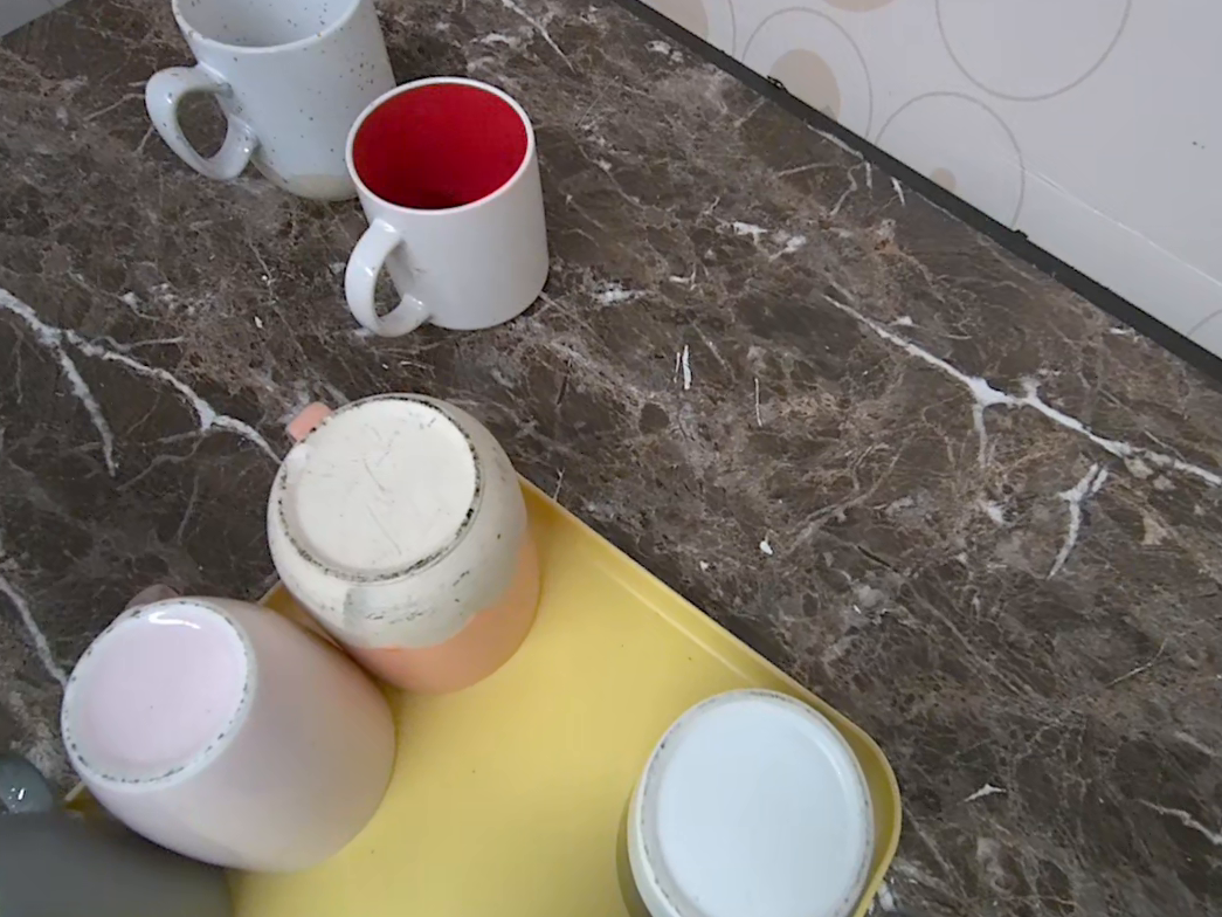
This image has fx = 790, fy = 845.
### What is the distance between the camera and the peach mug seen at x=401, y=543 in centimeters? Return JSON.
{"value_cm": 26.3}

### From this vantage point, how far off is the red-lined mug seen at x=441, y=153 in centimeters? Return JSON.
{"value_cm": 40.2}

### Width across the red-lined mug seen at x=441, y=153, please. (in centimeters) Return JSON.
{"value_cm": 7.9}

